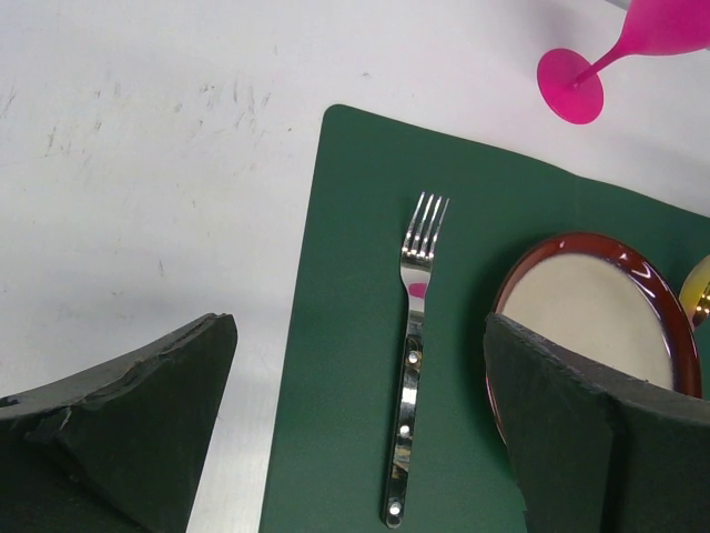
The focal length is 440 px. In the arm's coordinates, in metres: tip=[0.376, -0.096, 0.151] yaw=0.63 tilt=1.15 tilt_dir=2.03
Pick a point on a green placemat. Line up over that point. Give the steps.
Green placemat: at (514, 200)
Going straight down, the gripper lands at: (285, 347)
Offset right in the image ≈ 0.177 m
Offset up in the image ≈ 0.120 m
Image right, in the arm's axes = (cos(yaw), sin(yaw)) = (cos(0.63), sin(0.63)) = (0.808, 0.589)
Image up, in the arm's axes = (-sin(yaw), cos(yaw)) = (-0.589, 0.808)
Move = offset right × image right + offset up × image up = 0.177 × (0.808, 0.589) + 0.120 × (-0.589, 0.808) = (0.072, 0.201) m
Target = tip + move = (0.376, -0.096) + (0.072, 0.201) = (0.448, 0.105) m
Length of the move = √(0.072² + 0.201²) = 0.214 m
Lined up already (within 0.02 m)? 0.214 ≥ 0.02, so no
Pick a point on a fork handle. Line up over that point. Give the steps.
Fork handle: at (395, 491)
Going straight down, the gripper lands at: (285, 347)
Offset right in the image ≈ 0.071 m
Offset up in the image ≈ -0.085 m
Image right, in the arm's axes = (cos(yaw), sin(yaw)) = (cos(0.63), sin(0.63)) = (0.808, 0.589)
Image up, in the arm's axes = (-sin(yaw), cos(yaw)) = (-0.589, 0.808)
Move = offset right × image right + offset up × image up = 0.071 × (0.808, 0.589) + (-0.085) × (-0.589, 0.808) = (0.107, -0.027) m
Target = tip + move = (0.376, -0.096) + (0.107, -0.027) = (0.483, -0.123) m
Length of the move = √(0.107² + (-0.027)²) = 0.110 m
Lined up already (within 0.02 m)? 0.110 ≥ 0.02, so no
